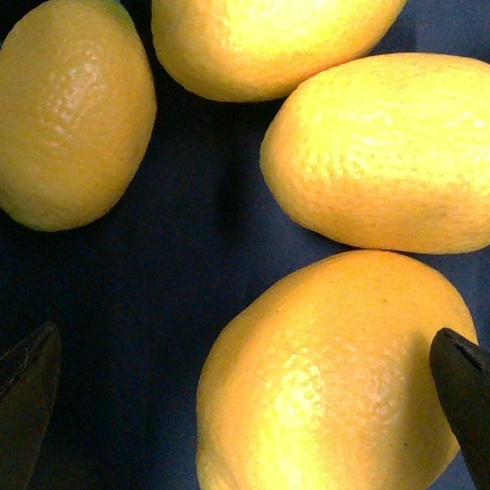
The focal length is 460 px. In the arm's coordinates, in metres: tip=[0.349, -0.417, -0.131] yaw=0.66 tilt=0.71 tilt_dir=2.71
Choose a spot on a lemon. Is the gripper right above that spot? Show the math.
Lemon: at (331, 387)
Spot straight below the gripper: (250, 341)
Gap right in the image: about 0.018 m
Gap up in the image: about -0.009 m
Image right, in the arm's axes = (cos(yaw), sin(yaw)) = (cos(0.66), sin(0.66)) = (0.790, 0.613)
Image up, in the arm's axes = (-sin(yaw), cos(yaw)) = (-0.613, 0.790)
Move = gap right * image right + gap up * image up = 0.018 * (0.790, 0.613) + (-0.009) * (-0.613, 0.790) = (0.020, 0.004) m
New position = tip + move = (0.349, -0.417) + (0.020, 0.004) = (0.369, -0.413) m
Length of the move = sqrt(0.020^2 + 0.004^2) = 0.02040 m
Lined up (within 0.02 m)? 0.02040 >= 0.02, so no
